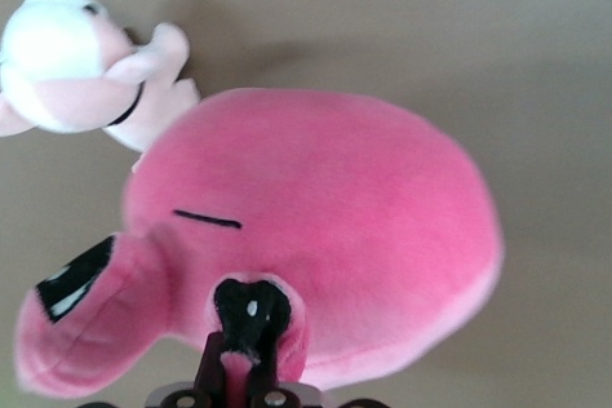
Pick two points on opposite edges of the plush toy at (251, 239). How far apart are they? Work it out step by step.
Physical size: about 16.0 cm
Endpoints: (98, 244), (498, 232)
Size in the image = sqrt((498 - 98)^2 + (244 - 232)^2) = 400 px
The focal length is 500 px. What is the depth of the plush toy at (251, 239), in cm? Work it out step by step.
Depth = focal length * physical size / size in the image = 500 * 16.0 / 400 = 20.0 cm
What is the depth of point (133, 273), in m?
0.165
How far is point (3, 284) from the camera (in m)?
0.670
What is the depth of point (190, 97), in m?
0.489
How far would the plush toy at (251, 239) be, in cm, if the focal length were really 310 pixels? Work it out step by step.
Depth = focal length * physical size / size in the image = 310 * 16.0 / 400 = 12.4 cm
